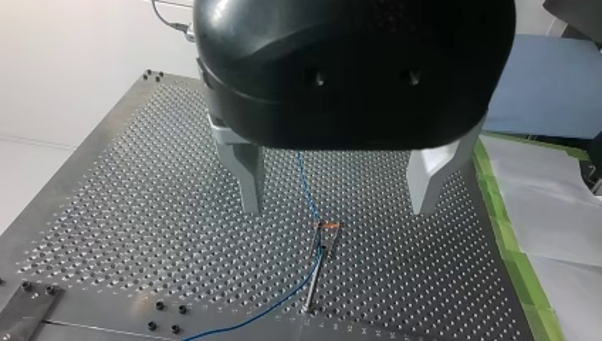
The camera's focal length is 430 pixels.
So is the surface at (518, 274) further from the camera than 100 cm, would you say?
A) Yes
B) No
B) No
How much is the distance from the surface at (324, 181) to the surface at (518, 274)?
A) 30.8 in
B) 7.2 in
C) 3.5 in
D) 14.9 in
D) 14.9 in
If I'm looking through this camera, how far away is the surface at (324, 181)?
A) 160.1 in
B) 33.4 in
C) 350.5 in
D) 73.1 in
B) 33.4 in
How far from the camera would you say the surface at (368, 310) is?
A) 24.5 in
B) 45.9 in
A) 24.5 in
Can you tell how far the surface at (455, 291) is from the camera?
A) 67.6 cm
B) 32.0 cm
A) 67.6 cm
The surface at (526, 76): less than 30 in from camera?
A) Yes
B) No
B) No
